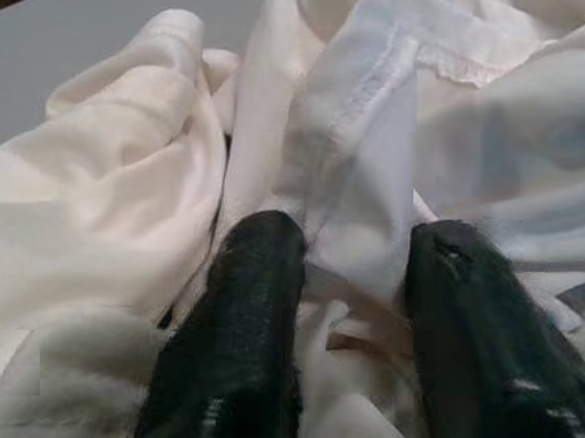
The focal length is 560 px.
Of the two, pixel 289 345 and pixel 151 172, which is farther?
pixel 151 172

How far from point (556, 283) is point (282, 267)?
0.052 meters

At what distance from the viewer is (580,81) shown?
0.284 ft

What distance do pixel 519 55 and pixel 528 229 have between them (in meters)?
0.037

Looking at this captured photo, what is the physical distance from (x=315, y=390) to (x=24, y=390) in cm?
4.0

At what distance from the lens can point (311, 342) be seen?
9.2cm

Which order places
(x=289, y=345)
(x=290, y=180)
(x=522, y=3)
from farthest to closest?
(x=522, y=3), (x=290, y=180), (x=289, y=345)

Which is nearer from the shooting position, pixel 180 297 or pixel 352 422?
pixel 352 422

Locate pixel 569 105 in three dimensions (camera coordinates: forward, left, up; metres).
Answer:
(0.087, -0.044, 0.018)

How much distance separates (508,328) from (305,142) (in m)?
0.044

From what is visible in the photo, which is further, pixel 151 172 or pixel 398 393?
pixel 151 172

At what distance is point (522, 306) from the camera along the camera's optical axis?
2.72 inches

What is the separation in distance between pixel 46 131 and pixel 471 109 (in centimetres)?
9.8

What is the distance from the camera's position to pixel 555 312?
98mm

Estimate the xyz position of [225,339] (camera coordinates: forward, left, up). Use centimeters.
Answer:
(6.5, 0.8, -1.4)

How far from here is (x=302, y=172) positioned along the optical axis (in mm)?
94

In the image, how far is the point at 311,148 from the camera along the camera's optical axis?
0.092 metres

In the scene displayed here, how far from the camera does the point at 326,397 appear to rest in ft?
0.278

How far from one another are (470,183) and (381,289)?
28 mm

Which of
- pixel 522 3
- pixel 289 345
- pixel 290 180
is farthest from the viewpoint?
pixel 522 3

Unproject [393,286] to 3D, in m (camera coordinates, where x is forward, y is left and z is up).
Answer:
(0.091, -0.016, -0.011)

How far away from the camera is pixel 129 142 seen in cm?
13.3

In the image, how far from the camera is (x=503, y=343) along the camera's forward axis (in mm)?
63
